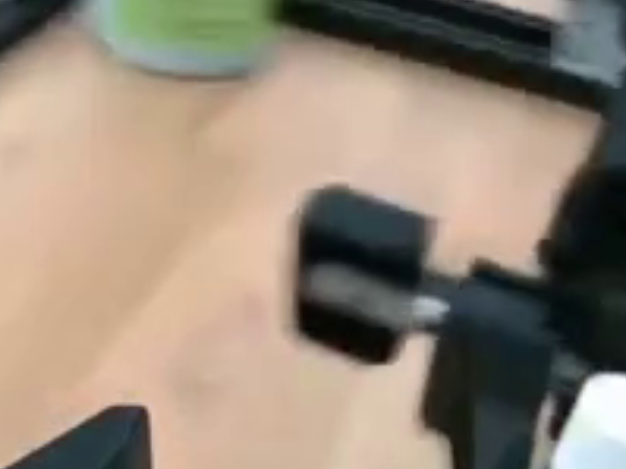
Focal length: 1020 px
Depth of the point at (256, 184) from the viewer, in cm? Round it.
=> Roughly 49 cm.
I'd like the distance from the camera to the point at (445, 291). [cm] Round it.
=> The depth is 28 cm.
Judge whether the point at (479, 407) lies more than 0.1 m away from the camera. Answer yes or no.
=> Yes.
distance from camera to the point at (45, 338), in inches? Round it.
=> Roughly 15 in.
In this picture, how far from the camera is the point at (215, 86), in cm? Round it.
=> Depth: 56 cm.
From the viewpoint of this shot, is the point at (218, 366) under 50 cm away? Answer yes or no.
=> Yes.
